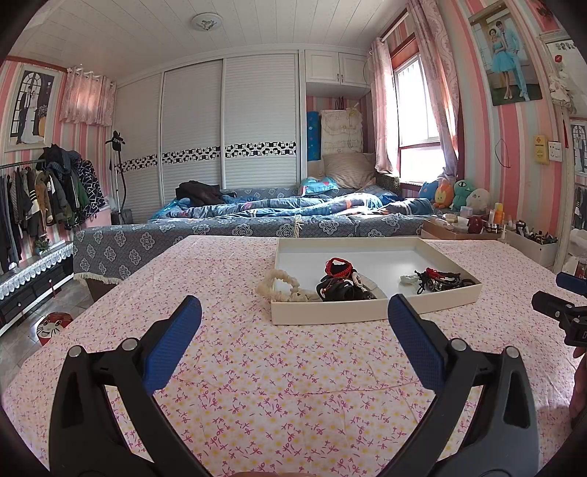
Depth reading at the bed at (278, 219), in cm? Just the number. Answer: 92.7
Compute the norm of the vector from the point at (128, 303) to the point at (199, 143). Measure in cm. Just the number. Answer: 287.9
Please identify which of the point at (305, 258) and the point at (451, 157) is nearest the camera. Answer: point at (305, 258)
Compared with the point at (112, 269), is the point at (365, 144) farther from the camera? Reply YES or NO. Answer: YES.
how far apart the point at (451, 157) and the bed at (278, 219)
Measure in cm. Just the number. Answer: 129.6
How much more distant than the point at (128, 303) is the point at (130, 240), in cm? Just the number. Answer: 58.7
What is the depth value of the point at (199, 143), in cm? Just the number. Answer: 264.7
